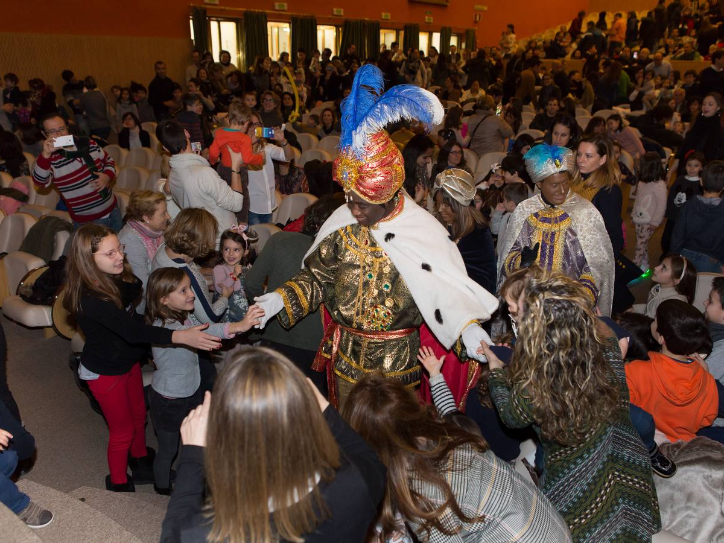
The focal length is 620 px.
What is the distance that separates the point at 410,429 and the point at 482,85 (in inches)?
501

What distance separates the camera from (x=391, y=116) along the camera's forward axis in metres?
2.33

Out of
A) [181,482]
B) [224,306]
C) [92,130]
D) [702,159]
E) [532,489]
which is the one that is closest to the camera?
[181,482]

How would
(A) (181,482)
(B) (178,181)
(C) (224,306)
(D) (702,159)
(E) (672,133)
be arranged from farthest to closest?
1. (E) (672,133)
2. (D) (702,159)
3. (B) (178,181)
4. (C) (224,306)
5. (A) (181,482)

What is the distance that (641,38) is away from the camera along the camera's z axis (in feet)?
59.6

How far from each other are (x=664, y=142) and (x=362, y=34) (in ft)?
36.7

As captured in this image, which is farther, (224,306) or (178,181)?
(178,181)

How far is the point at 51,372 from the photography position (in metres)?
4.36

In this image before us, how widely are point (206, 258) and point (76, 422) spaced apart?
1.26 metres

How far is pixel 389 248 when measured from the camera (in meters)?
2.51

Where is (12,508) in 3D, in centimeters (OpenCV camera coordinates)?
(-120, 82, 215)

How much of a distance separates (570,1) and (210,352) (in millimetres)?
24652

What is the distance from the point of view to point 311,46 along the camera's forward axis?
632 inches

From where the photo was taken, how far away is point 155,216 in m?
3.66

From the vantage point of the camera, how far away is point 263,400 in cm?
125

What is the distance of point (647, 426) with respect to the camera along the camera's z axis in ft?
6.90

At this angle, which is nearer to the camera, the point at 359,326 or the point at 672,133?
the point at 359,326

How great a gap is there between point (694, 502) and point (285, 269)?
1990 mm

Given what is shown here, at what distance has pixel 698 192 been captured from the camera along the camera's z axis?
16.7 feet

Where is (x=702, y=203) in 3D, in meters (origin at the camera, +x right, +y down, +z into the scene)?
(2.39, -0.48, 4.30)

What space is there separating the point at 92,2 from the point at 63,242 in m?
9.89

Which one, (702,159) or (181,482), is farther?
(702,159)

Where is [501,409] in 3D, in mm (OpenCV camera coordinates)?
(456, 454, 2020)
